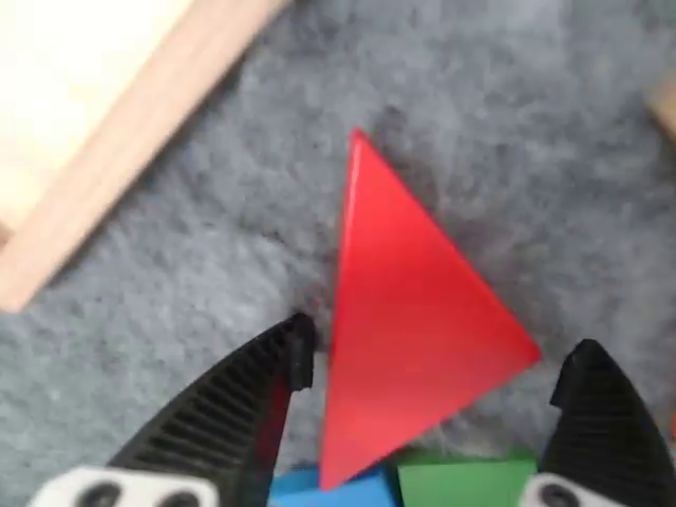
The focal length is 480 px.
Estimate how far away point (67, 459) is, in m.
0.14
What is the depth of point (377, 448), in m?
0.12
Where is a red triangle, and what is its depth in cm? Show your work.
Location: (414, 318)
Edge pixels: (334, 309), (520, 325)
Span in pixels = sqrt((520 - 334)^2 + (325 - 309)^2) = 187 px
Actual span ≈ 4.2 cm
Distance = focal length * actual span / span in pixels = 480 * 4.2 / 187 = 10.8 cm
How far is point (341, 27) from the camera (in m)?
0.09
